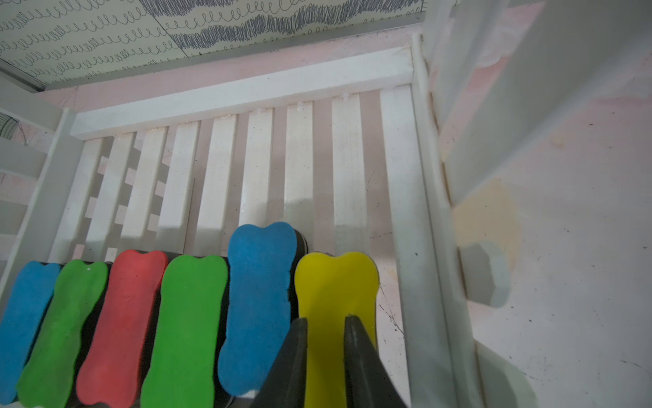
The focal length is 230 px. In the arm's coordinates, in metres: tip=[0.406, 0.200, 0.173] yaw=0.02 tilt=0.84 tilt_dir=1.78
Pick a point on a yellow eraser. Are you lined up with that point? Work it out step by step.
Yellow eraser: at (336, 283)
Going straight down, the gripper lands at: (324, 329)
Offset right in the picture: about 0.005 m
Offset up in the picture: about 0.018 m
Picture right, in the arm's axes = (cos(yaw), sin(yaw)) = (cos(0.02), sin(0.02)) = (1.000, 0.020)
Picture up, in the arm's axes = (-sin(yaw), cos(yaw)) = (-0.020, 1.000)
Move = offset right * picture right + offset up * picture up = 0.005 * (1.000, 0.020) + 0.018 * (-0.020, 1.000) = (0.005, 0.018) m
Target = tip + move = (0.406, 0.200) + (0.005, 0.018) = (0.411, 0.218) m
Distance to move = sqrt(0.005^2 + 0.018^2) = 0.019 m
Lined up (within 0.02 m)? 0.019 < 0.02, so yes
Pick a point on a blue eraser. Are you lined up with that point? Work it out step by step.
Blue eraser: at (261, 283)
Going straight down, the gripper lands at: (324, 329)
Offset right in the picture: about -0.032 m
Offset up in the picture: about 0.018 m
Picture right, in the arm's axes = (cos(yaw), sin(yaw)) = (cos(0.02), sin(0.02)) = (1.000, 0.020)
Picture up, in the arm's axes = (-sin(yaw), cos(yaw)) = (-0.020, 1.000)
Move = offset right * picture right + offset up * picture up = -0.032 * (1.000, 0.020) + 0.018 * (-0.020, 1.000) = (-0.032, 0.017) m
Target = tip + move = (0.406, 0.200) + (-0.032, 0.017) = (0.374, 0.217) m
Distance to move = sqrt((-0.032)^2 + 0.017^2) = 0.036 m
Lined up (within 0.02 m)? 0.036 >= 0.02, so no
